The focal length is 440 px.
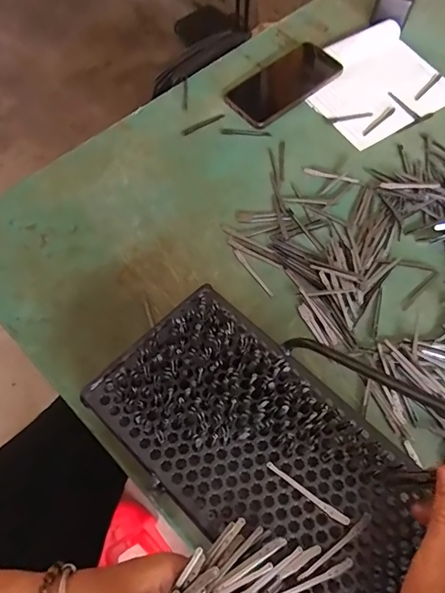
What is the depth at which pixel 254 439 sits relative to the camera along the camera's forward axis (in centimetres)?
34.0

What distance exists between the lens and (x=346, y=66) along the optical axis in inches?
24.64

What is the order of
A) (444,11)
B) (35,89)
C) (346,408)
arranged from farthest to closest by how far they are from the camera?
(35,89) → (444,11) → (346,408)

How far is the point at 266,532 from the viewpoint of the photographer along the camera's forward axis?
1.014 feet

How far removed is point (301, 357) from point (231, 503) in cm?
16.5

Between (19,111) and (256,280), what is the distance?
4.424ft

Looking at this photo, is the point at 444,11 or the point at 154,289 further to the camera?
the point at 444,11

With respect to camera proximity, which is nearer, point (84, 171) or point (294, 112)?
point (84, 171)

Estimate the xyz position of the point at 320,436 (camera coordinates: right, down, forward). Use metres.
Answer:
(0.076, 0.108, 0.343)

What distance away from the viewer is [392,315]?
0.465m

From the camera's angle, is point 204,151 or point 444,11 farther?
point 444,11

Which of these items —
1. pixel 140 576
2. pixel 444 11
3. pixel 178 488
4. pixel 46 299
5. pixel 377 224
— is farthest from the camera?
pixel 444 11

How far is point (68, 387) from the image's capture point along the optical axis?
425mm

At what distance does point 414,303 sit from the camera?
1.558 feet

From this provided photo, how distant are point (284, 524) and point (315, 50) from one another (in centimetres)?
60.5

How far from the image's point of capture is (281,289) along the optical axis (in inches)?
18.57

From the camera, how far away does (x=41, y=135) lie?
1.414m

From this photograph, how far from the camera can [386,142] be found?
1.914 ft

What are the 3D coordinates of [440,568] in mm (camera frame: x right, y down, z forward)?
(124, 154, 252)

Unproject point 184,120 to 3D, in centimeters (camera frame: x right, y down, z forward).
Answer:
(-5.1, -23.3, 58.6)

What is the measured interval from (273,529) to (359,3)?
79.3 cm

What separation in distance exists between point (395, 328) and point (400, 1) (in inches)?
20.10

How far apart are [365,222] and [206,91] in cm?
28.5
